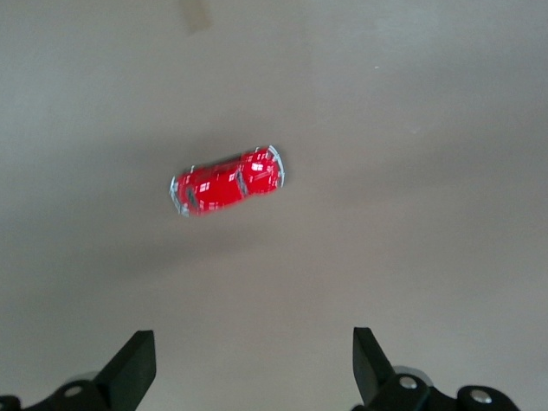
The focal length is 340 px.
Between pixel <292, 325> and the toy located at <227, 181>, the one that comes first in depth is the toy located at <227, 181>.
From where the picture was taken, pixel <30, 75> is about 30 cm away.
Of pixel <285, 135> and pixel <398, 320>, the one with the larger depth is pixel <398, 320>.
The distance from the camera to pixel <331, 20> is 30 cm.
